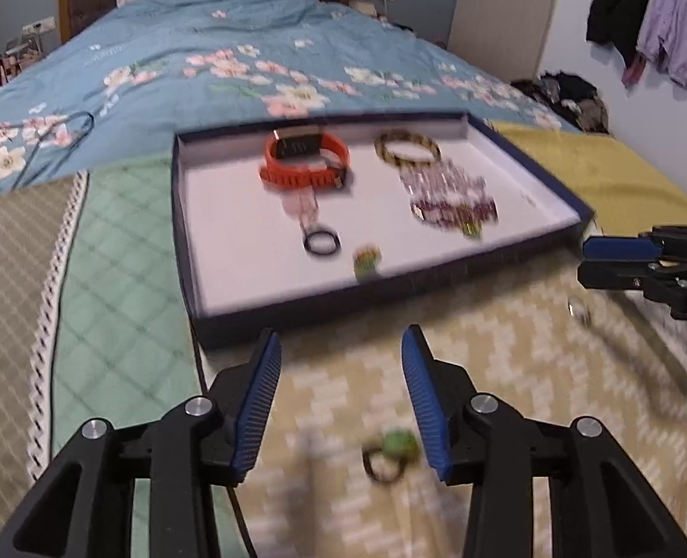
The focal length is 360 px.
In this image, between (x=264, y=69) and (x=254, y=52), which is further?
(x=254, y=52)

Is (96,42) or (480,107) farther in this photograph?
(96,42)

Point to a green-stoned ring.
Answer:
[390, 451]

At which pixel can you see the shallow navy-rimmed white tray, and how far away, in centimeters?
(195, 242), 21.4 centimeters

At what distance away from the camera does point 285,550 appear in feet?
0.360

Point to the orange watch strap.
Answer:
[304,159]

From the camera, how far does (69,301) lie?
168 millimetres

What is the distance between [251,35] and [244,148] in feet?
3.215

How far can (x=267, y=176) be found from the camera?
25.1 centimetres

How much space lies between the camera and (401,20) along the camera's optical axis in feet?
6.692

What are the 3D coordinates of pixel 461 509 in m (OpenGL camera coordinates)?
(0.050, -0.100, -0.127)

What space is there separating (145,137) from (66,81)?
0.641 m

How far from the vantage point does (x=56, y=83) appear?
0.658 m

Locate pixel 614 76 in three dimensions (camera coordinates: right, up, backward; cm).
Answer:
(132.3, 93.2, -117.6)

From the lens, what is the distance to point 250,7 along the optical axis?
129.7 cm

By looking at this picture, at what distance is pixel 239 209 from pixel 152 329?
107 mm

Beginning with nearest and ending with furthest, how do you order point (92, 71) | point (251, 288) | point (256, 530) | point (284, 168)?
point (256, 530) < point (251, 288) < point (284, 168) < point (92, 71)

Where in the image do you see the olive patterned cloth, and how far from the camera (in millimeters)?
[543, 395], 167 millimeters

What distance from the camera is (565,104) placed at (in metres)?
1.304

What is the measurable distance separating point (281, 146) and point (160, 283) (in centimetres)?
14.7

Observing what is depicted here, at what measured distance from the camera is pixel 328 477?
0.134 m
